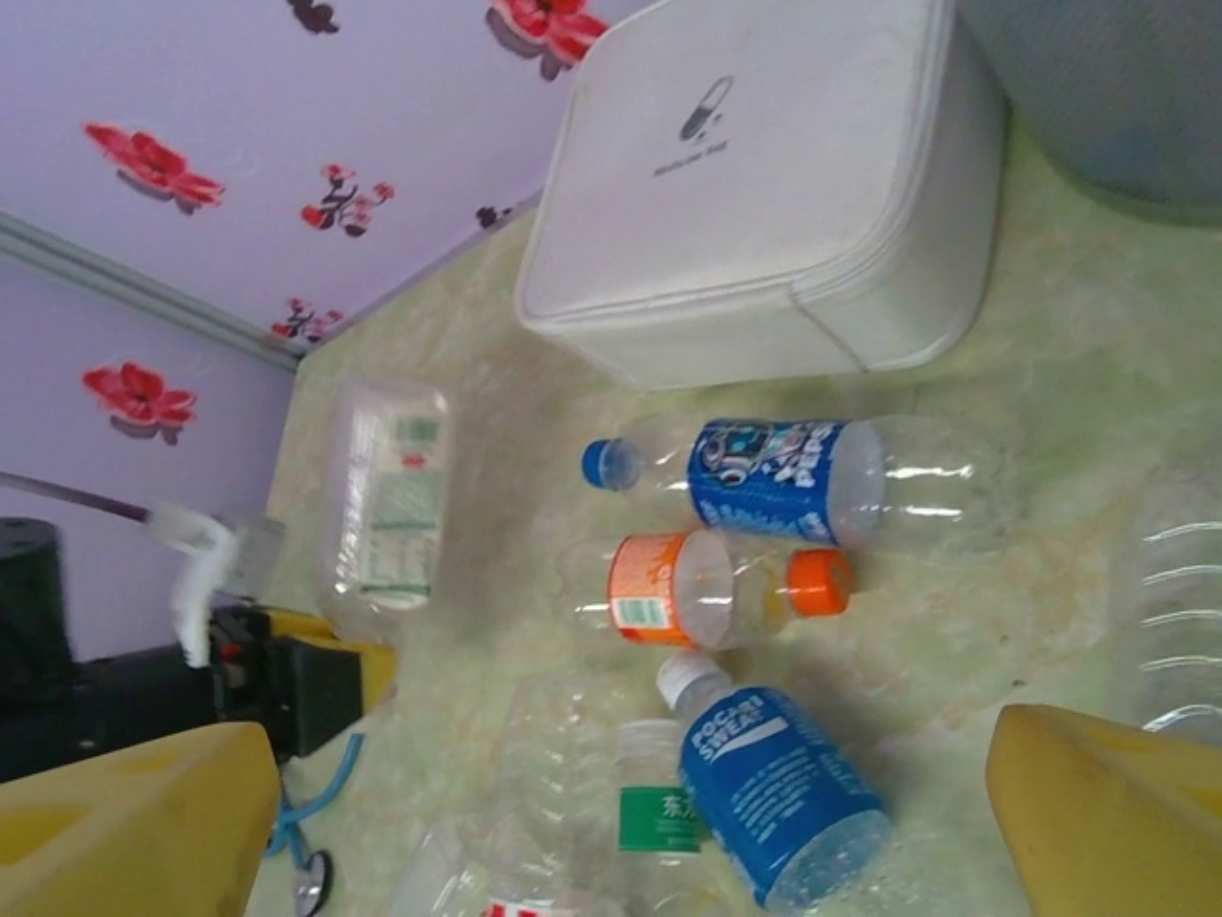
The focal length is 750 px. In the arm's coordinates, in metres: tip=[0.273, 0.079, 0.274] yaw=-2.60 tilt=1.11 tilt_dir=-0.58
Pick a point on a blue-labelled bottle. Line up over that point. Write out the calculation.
Blue-labelled bottle: pixel (787, 807)
Where the gripper would land: (1109, 815)
Offset right in the picture ≈ -0.094 m
Offset up in the picture ≈ 0.006 m
Picture right, in the arm's axes = (cos(yaw), sin(yaw)) = (cos(-2.60), sin(-2.60)) = (-0.857, -0.516)
Picture up, in the arm's axes = (-sin(yaw), cos(yaw)) = (0.516, -0.857)
Move = offset right · picture right + offset up · picture up = -0.094 · (-0.857, -0.516) + 0.006 · (0.516, -0.857) = (0.084, 0.043) m
New position = tip + move = (0.273, 0.079) + (0.084, 0.043) = (0.357, 0.122) m
Distance to move = √(0.084² + 0.043²) = 0.094 m
Already lined up (within 0.02 m)? 0.094 ≥ 0.02, so no
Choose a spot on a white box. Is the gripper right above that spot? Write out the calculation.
White box: pixel (770, 205)
Where the gripper would land: (1109, 815)
Offset right in the picture ≈ -0.042 m
Offset up in the picture ≈ 0.255 m
Picture right, in the arm's axes = (cos(yaw), sin(yaw)) = (cos(-2.60), sin(-2.60)) = (-0.857, -0.516)
Picture up, in the arm's axes = (-sin(yaw), cos(yaw)) = (0.516, -0.857)
Move = offset right · picture right + offset up · picture up = -0.042 · (-0.857, -0.516) + 0.255 · (0.516, -0.857) = (0.168, -0.197) m
New position = tip + move = (0.273, 0.079) + (0.168, -0.197) = (0.441, -0.118) m
Distance to move = √(0.168² + (-0.197)²) = 0.259 m
Lined up (within 0.02 m)? 0.259 ≥ 0.02, so no
